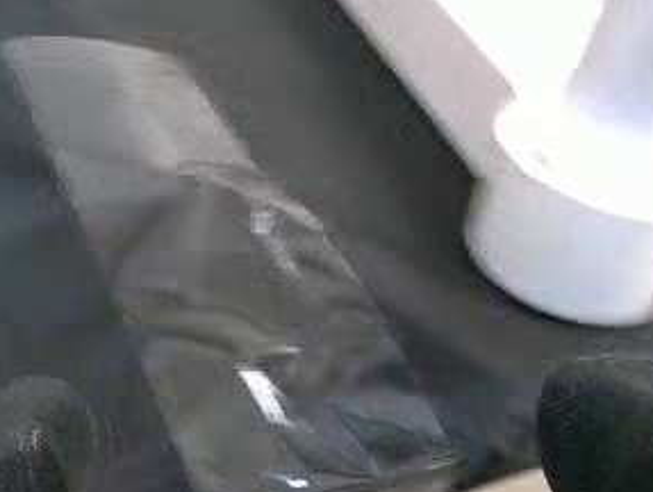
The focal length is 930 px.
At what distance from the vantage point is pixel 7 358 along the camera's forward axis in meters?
0.17

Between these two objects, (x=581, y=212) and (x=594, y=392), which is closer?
(x=594, y=392)

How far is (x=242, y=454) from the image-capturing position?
163 mm

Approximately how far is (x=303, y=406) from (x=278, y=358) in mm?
12

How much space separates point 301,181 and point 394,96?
0.06m

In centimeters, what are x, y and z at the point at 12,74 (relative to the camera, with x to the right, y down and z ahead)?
(-8.4, -4.5, 24.1)

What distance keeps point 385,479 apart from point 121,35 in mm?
163

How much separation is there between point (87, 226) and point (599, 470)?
5.40 inches

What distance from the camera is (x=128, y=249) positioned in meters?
0.20

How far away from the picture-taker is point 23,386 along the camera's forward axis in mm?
95

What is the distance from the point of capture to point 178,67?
26.2cm

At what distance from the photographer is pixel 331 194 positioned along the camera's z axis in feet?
0.75

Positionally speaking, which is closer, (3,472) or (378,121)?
(3,472)

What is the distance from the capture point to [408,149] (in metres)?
0.26

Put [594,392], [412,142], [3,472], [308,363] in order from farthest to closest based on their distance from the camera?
[412,142] > [308,363] > [594,392] > [3,472]

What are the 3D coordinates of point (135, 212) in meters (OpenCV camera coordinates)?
(-0.044, -0.007, 0.207)

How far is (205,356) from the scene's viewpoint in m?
0.18
